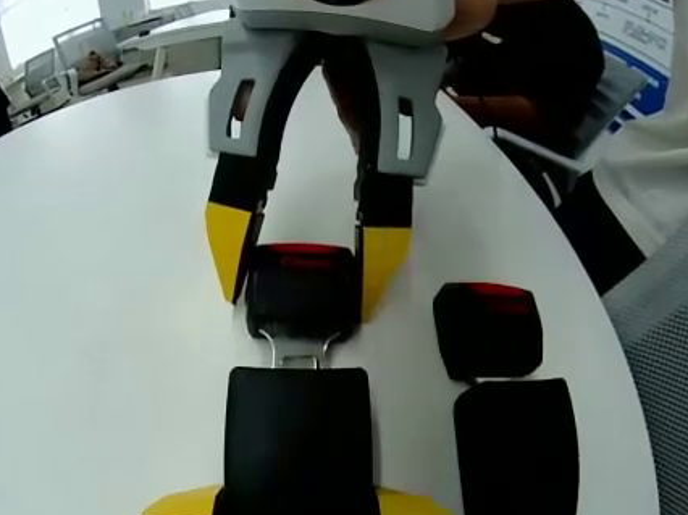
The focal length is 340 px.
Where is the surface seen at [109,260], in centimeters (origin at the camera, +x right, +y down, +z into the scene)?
(-14.4, -0.4, 17.7)

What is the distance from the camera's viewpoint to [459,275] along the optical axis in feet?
0.652

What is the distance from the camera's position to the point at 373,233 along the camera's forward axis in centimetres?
14.3

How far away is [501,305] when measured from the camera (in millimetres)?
147

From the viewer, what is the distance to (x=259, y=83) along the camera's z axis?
5.01 inches

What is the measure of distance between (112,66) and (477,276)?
2591mm

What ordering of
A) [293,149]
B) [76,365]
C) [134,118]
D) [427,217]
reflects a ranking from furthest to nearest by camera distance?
[134,118] > [293,149] > [427,217] > [76,365]

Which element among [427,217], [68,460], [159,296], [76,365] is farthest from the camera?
[427,217]

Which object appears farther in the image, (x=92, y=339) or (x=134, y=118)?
(x=134, y=118)

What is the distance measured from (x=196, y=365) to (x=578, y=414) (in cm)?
20.4

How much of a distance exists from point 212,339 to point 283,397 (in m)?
0.066

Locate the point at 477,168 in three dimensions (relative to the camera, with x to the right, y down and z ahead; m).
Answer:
(0.127, -0.088, 0.302)

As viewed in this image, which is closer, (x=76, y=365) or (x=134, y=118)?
(x=76, y=365)

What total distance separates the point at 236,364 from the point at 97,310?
0.296 feet

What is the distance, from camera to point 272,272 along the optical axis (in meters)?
0.149

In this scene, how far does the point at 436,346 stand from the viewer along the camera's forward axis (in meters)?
0.162

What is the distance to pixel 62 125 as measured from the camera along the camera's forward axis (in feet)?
1.191

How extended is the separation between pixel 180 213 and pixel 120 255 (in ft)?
0.163

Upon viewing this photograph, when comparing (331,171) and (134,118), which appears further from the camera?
(134,118)

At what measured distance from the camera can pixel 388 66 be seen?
127 mm

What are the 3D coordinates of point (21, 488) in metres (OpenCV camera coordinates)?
(-0.145, 0.097, 0.074)

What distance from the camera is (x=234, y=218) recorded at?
14.0 cm

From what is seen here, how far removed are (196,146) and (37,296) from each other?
0.188 meters
